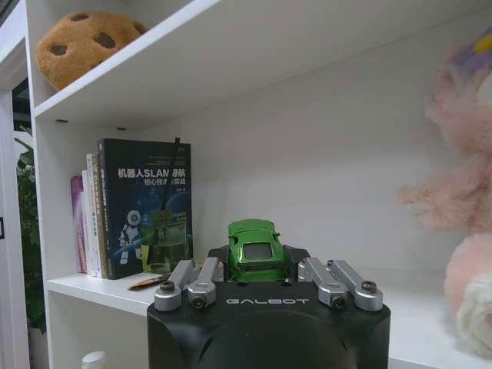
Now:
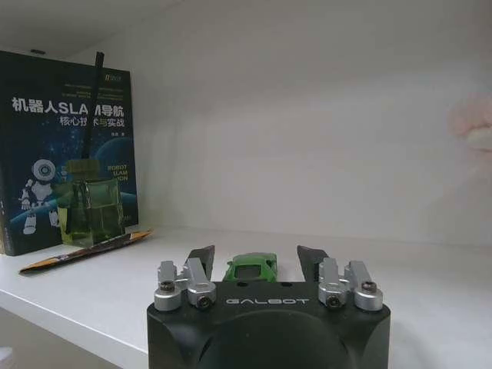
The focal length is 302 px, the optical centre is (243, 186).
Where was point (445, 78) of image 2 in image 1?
[410, 160]
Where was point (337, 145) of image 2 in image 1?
[343, 201]
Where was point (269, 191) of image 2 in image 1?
[296, 233]
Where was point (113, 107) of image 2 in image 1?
[178, 170]
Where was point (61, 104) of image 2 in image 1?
[145, 171]
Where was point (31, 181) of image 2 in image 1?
[126, 225]
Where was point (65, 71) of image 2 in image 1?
[149, 147]
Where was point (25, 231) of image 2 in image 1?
[121, 262]
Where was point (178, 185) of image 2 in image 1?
[226, 228]
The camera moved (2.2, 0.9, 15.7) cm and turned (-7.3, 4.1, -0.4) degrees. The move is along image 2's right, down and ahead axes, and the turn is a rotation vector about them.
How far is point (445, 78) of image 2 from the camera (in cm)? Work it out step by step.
Same point in image 1: (410, 160)
Lens distortion: small
Without the rotation = (410, 160) rotated by (7.3, -4.1, 0.4) degrees = (386, 123)
Shift in x = 386 − 445 = -59 px
Pixels from centre = 386 − 243 = 143 px
Depth = (focal length × move right − pixels from centre × move ahead) / shift = (302 × 2.2 − 143 × 15.7) / (-59) = (664.4 − 2245.1) / (-59) = -1580.7 / (-59) = 26.8 cm
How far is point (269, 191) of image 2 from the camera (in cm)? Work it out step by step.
Same point in image 1: (296, 233)
Lens distortion: small
Without the rotation = (296, 233) rotated by (7.3, -4.1, 0.4) degrees = (273, 194)
Shift in x = 273 − 269 = 4 px, too small to triangulate
Estimated depth ≈ 38.3 cm
